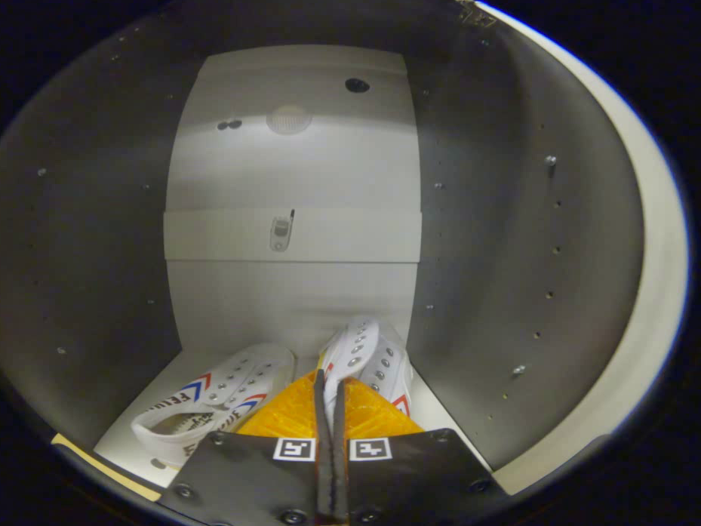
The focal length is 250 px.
Is the pale cross strip at pixel <206, 236> more than 50 cm from where the picture was taken?
=> no
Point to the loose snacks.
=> loose snacks not visible
Which one is less deep in the scene, the surface at <137, 241> or the surface at <327, 114>?
=> the surface at <137, 241>
